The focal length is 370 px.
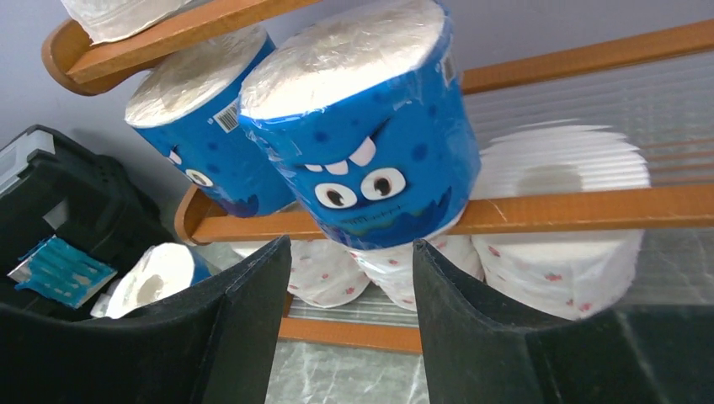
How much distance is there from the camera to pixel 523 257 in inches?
8.48

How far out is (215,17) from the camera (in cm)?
17.5

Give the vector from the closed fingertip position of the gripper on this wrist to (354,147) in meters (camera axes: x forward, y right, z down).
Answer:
(0.010, 0.002, -0.042)

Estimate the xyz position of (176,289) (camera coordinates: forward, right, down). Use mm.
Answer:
(356, -184, 88)

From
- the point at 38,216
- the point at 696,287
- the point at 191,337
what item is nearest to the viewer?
the point at 191,337

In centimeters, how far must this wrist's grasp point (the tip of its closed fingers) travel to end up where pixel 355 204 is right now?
3.9

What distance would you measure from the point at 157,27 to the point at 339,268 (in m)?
0.224

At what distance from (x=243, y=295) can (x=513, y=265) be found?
0.183 meters

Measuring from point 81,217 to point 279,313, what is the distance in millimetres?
433

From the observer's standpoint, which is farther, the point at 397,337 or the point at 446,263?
the point at 397,337

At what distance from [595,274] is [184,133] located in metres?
0.255

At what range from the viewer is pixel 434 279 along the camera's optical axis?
0.099 meters

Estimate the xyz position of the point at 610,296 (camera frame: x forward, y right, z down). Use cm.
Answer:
(24.8, 16.9, 6.6)

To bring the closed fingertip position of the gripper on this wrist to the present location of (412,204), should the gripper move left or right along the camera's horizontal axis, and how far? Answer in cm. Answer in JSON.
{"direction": "right", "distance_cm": 3.1}

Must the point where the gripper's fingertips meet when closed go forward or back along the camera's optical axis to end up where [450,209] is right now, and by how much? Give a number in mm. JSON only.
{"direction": "forward", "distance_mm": 53}

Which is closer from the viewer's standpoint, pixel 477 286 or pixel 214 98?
pixel 477 286

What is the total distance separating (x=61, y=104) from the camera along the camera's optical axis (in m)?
0.489

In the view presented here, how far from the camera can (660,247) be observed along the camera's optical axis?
30.5 centimetres

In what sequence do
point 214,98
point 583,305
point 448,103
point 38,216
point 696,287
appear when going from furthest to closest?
1. point 38,216
2. point 696,287
3. point 583,305
4. point 214,98
5. point 448,103

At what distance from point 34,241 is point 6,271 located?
0.141 feet

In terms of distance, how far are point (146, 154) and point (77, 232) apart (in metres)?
0.165

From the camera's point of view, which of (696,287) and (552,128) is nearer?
(552,128)

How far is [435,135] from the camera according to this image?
0.171 metres

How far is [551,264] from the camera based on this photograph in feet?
0.688

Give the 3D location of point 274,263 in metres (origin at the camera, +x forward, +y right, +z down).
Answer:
(0.123, -0.030, 0.021)

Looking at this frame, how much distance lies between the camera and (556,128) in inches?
10.16

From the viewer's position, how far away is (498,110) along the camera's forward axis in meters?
0.327
